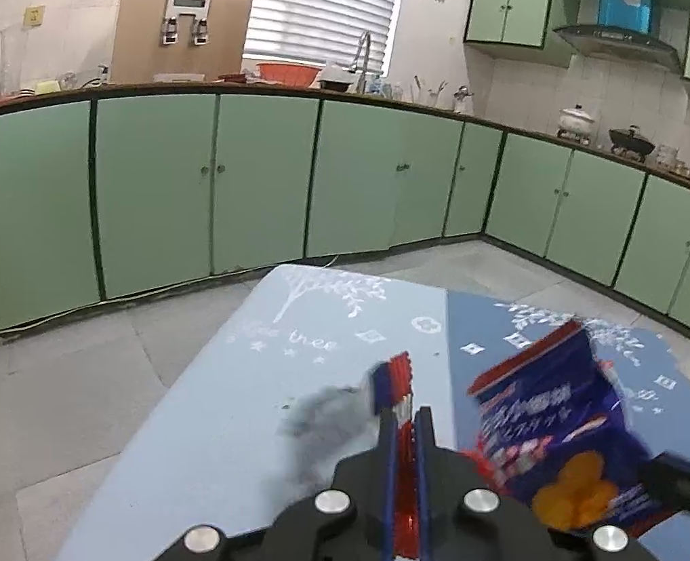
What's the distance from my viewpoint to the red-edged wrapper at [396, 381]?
13.0 cm
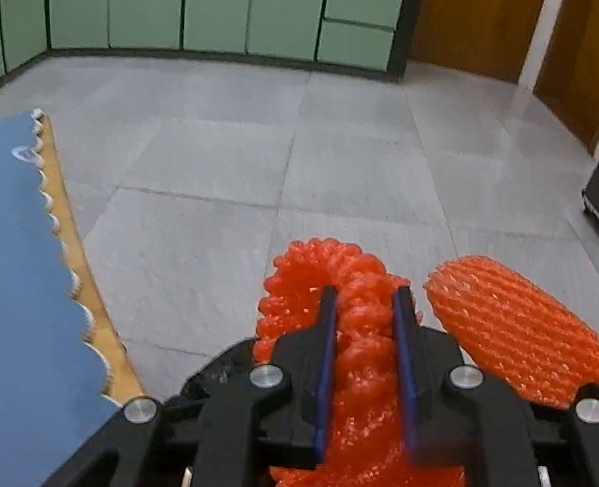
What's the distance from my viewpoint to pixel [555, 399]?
15.8 cm
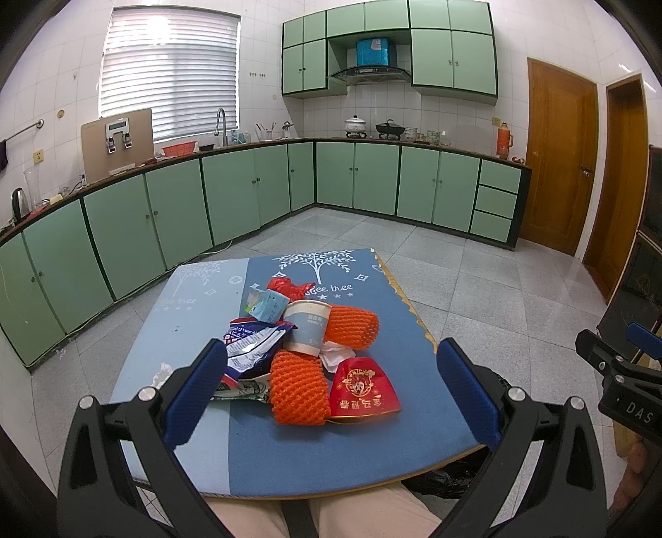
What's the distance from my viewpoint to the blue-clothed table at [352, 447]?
25.2 cm
